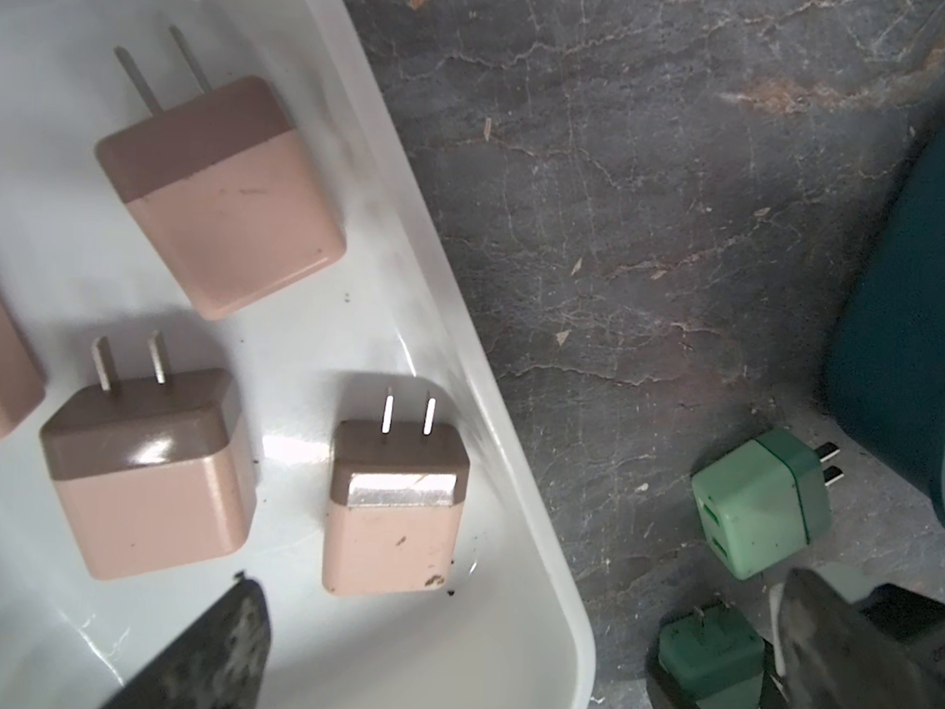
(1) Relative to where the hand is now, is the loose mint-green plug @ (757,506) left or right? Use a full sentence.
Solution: Relative to my fingers, the loose mint-green plug @ (757,506) is on my right.
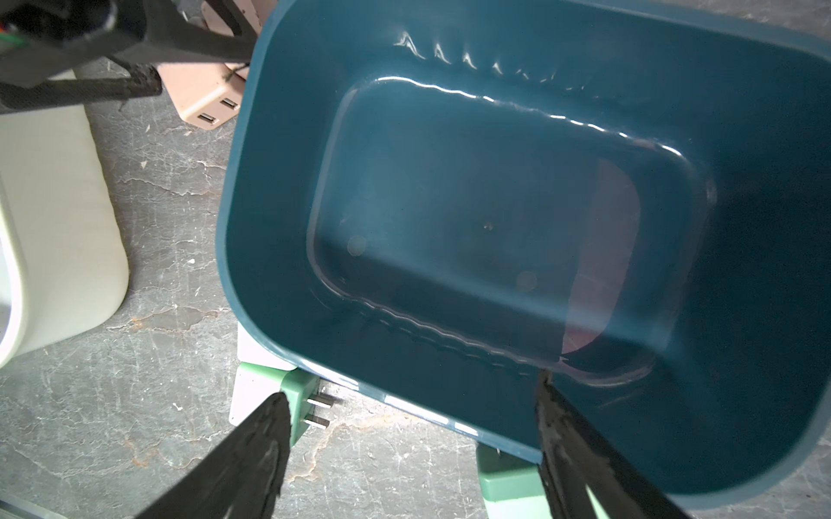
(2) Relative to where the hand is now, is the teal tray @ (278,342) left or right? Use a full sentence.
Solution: Relative to my fingers, the teal tray @ (278,342) is on my left.
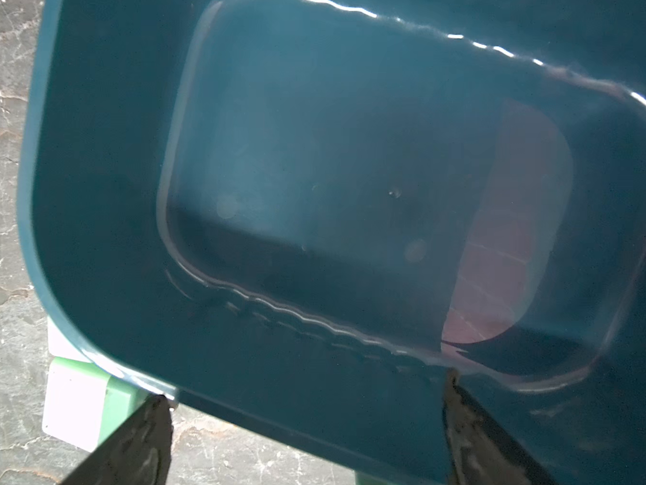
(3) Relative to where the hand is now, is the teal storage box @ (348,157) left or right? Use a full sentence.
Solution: Relative to my fingers, the teal storage box @ (348,157) is on my right.
